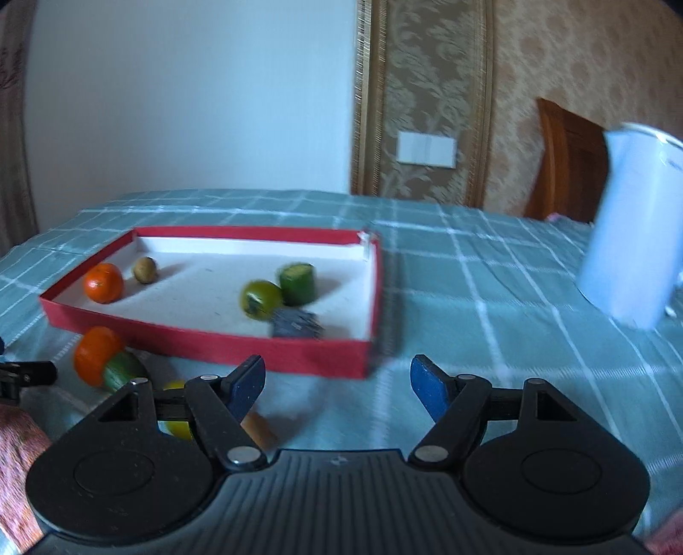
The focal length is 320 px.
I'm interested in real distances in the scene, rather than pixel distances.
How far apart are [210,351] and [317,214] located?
36.3 cm

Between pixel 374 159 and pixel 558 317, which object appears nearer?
pixel 558 317

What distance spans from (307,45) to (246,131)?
31.2cm

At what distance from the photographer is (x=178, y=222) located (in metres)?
0.479

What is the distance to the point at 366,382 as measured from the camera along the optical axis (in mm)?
203

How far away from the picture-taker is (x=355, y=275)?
32.5 centimetres

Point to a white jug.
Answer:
(631,239)

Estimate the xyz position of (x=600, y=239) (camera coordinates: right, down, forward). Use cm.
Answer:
(31.7, -5.4, 28.7)

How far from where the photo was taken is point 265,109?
79.8 centimetres

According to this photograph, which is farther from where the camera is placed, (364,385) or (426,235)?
(426,235)

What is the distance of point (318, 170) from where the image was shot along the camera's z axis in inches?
35.40

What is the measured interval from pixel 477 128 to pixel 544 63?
435 millimetres

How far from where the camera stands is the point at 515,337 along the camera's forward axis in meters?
0.245

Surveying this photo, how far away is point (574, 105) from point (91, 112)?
1703 mm

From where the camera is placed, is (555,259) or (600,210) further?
(555,259)

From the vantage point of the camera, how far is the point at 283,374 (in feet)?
0.676

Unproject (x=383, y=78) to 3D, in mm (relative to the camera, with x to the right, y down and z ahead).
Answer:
(120, -542, 710)

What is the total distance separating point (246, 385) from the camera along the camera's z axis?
0.107 m
